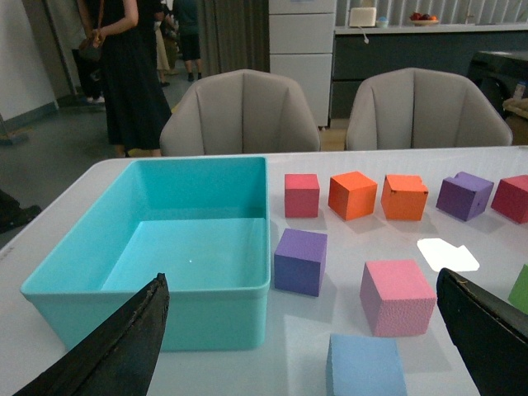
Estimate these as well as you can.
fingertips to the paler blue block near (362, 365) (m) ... 0.225
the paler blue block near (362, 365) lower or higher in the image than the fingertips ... lower
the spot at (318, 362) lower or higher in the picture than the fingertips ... lower
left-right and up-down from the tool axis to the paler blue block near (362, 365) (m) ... right by 0.075; down by 0.190
